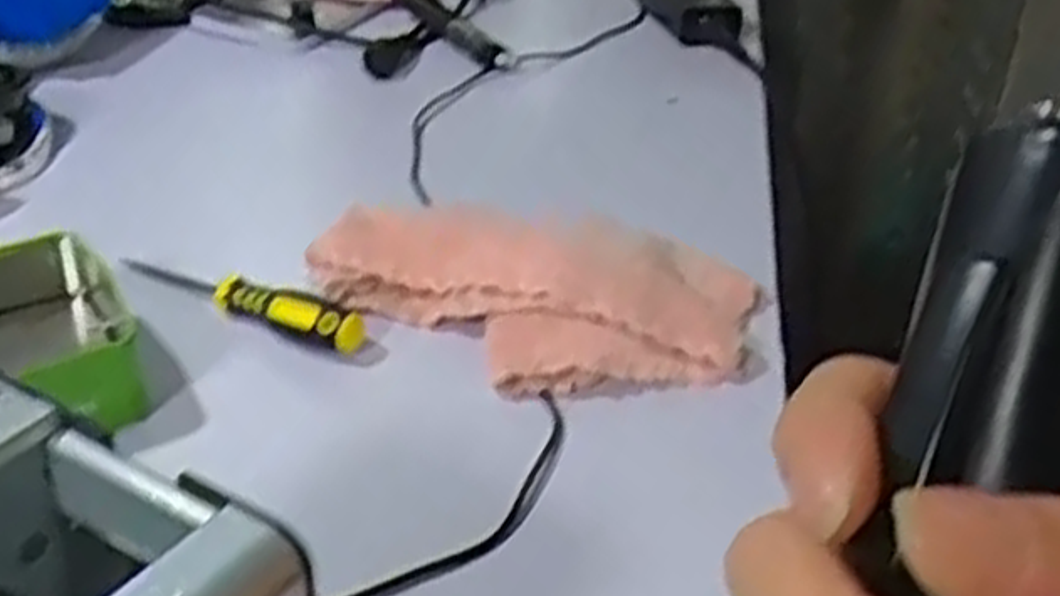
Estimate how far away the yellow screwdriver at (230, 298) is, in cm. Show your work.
Edge pixels: (121, 259), (361, 349)
Actual span across the line of sight: about 12.6 cm
Span in the image = sqrt((361 - 121)^2 + (349 - 259)^2) = 256 px
Focal length: about 1220 px
Depth = focal length * actual span / span in the image = 1220 * 12.6 / 256 = 60.0 cm
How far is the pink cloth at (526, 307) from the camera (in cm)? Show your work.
Edge pixels: (305, 263), (759, 304)
Actual span across the line of sight: about 22.2 cm
Span in the image = sqrt((759 - 305)^2 + (304 - 263)^2) = 456 px
Depth = focal length * actual span / span in the image = 1220 * 22.2 / 456 = 59.4 cm
